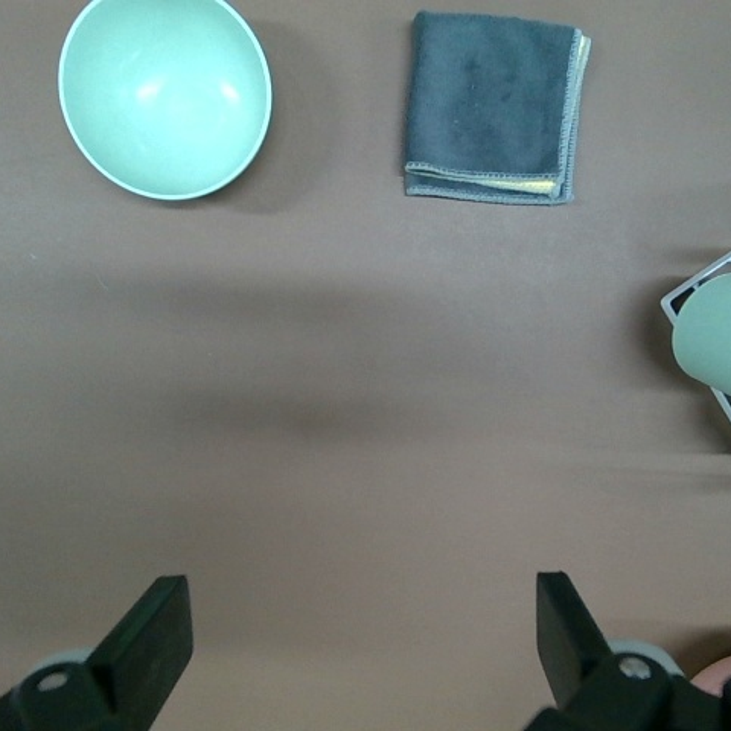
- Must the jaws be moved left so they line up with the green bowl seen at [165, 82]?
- Yes
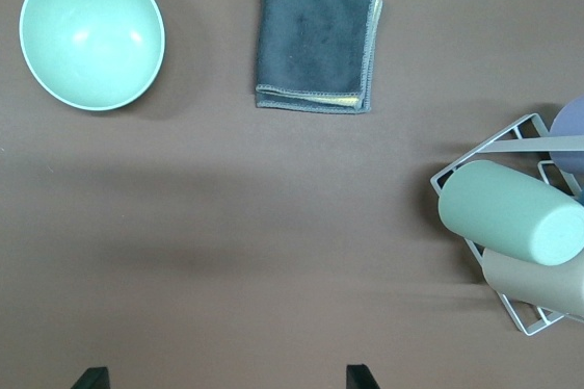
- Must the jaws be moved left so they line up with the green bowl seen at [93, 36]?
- Yes
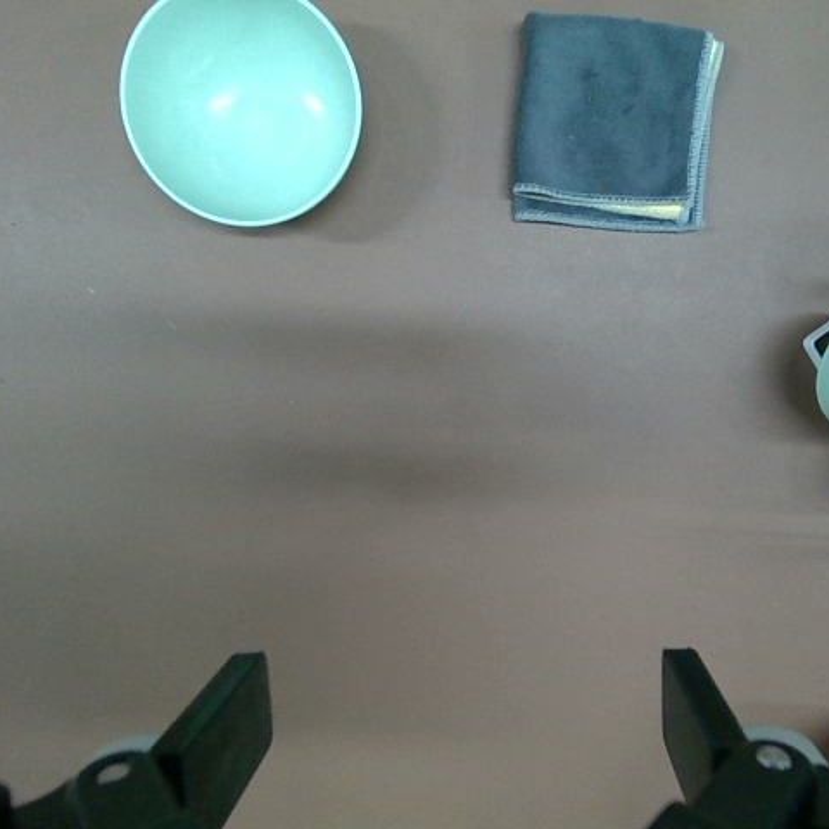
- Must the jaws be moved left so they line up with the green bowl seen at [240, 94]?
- Yes
